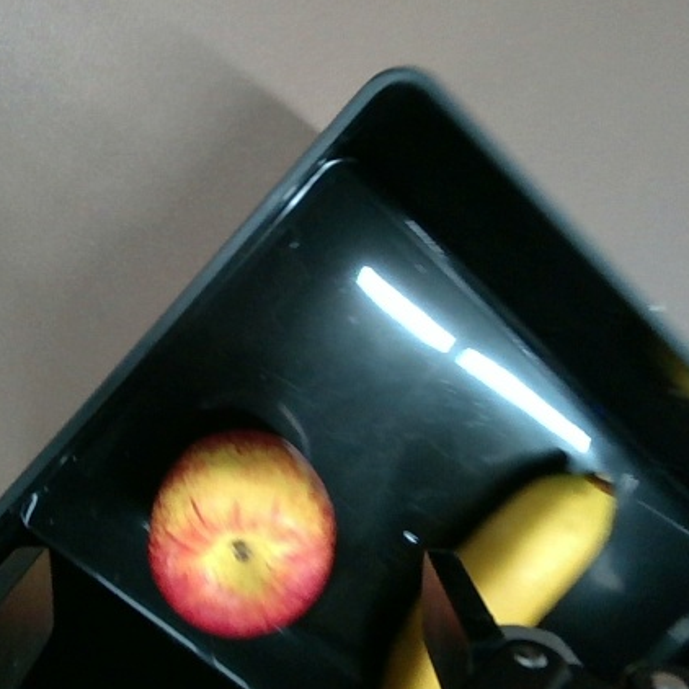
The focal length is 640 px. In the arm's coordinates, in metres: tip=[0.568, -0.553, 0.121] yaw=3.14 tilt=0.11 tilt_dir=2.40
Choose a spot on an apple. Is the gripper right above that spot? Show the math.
Apple: pixel (244, 523)
Going straight down, the gripper lands at: (232, 495)
Offset right in the picture ~ 0.003 m
Offset up in the picture ~ -0.011 m
Picture right, in the arm's axes = (cos(yaw), sin(yaw)) = (cos(3.14), sin(3.14)) = (-1.000, 0.002)
Picture up, in the arm's axes = (-sin(yaw), cos(yaw)) = (-0.002, -1.000)
Move = offset right * picture right + offset up * picture up = 0.003 * (-1.000, 0.002) + (-0.011) * (-0.002, -1.000) = (-0.003, 0.011) m
Goal = tip + move = (0.568, -0.553) + (-0.003, 0.011) = (0.565, -0.542) m
Length of the move = sqrt((-0.003)**2 + 0.011**2) = 0.011 m
Lined up (within 0.02 m)? 0.011 < 0.02, so yes
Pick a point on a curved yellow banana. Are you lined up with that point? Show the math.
Curved yellow banana: pixel (544, 536)
Going straight down, the gripper lands at: (232, 495)
Offset right in the picture ~ 0.131 m
Offset up in the picture ~ -0.038 m
Picture right, in the arm's axes = (cos(yaw), sin(yaw)) = (cos(3.14), sin(3.14)) = (-1.000, 0.002)
Picture up, in the arm's axes = (-sin(yaw), cos(yaw)) = (-0.002, -1.000)
Move = offset right * picture right + offset up * picture up = 0.131 * (-1.000, 0.002) + (-0.038) * (-0.002, -1.000) = (-0.131, 0.038) m
Goal = tip + move = (0.568, -0.553) + (-0.131, 0.038) = (0.437, -0.515) m
Length of the move = sqrt((-0.131)**2 + 0.038**2) = 0.136 m
Lined up (within 0.02 m)? 0.136 >= 0.02, so no
